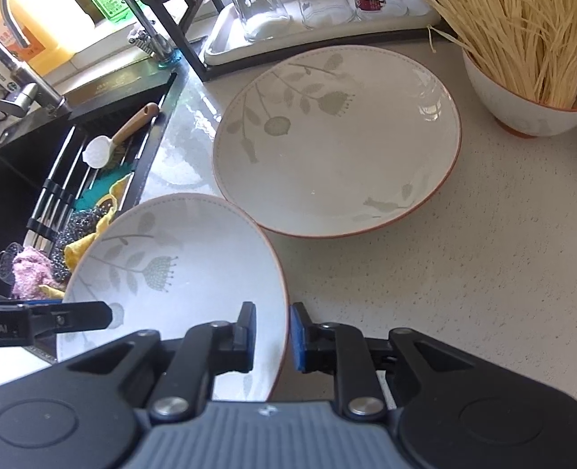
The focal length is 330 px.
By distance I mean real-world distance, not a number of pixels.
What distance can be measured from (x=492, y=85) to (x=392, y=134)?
0.091m

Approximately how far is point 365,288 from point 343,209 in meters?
0.058

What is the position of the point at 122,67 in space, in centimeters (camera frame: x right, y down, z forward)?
(-27.7, -28.2, 45.8)

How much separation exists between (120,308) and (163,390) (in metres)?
0.165

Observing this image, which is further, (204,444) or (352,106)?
(352,106)

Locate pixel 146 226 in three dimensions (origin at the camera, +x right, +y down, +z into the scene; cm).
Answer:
(-9.3, -0.5, 20.5)

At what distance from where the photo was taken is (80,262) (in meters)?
0.200

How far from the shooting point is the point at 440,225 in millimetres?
205

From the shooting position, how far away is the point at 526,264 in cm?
17.5

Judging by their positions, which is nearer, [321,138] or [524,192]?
[524,192]

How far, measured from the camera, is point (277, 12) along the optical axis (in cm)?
34.4

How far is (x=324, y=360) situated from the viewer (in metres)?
0.095

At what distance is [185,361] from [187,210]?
5.35 inches

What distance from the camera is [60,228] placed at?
1.429 ft

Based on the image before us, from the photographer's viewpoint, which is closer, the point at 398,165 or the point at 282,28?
the point at 398,165

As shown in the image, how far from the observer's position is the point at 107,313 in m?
0.185

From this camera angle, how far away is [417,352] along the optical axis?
0.251 feet

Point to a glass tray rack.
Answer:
(324,32)
